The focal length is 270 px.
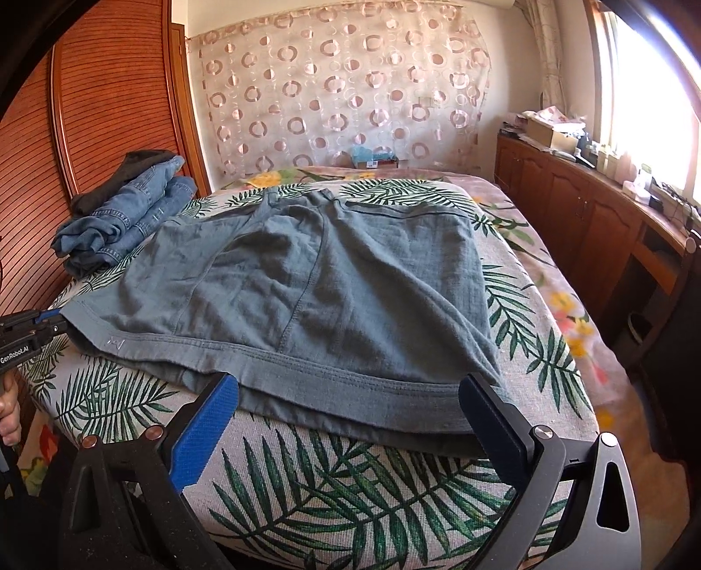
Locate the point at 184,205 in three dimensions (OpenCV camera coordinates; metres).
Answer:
(-0.315, -0.182, 0.434)

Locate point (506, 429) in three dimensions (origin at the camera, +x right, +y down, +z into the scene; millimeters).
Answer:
(51, 42, 70)

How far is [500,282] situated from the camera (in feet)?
0.70

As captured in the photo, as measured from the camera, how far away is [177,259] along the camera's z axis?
0.896ft

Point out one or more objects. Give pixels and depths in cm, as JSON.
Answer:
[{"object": "pants", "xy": [332, 280], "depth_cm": 21.7}]

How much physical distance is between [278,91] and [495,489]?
2.27 meters

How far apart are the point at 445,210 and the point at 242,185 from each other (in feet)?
4.00

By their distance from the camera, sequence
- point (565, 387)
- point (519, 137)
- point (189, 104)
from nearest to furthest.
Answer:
point (565, 387), point (519, 137), point (189, 104)

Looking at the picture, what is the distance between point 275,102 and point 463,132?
1.42 metres

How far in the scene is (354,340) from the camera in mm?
171

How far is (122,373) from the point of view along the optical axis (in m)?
0.16

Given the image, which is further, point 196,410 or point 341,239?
point 341,239

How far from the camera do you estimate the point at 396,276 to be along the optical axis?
8.15 inches

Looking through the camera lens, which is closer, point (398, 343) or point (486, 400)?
point (486, 400)

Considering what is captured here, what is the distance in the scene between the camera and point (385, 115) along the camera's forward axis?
1.64 meters

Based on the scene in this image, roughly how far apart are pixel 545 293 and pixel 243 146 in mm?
2228

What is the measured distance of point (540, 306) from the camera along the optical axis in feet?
0.62

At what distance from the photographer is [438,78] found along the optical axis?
4.493ft
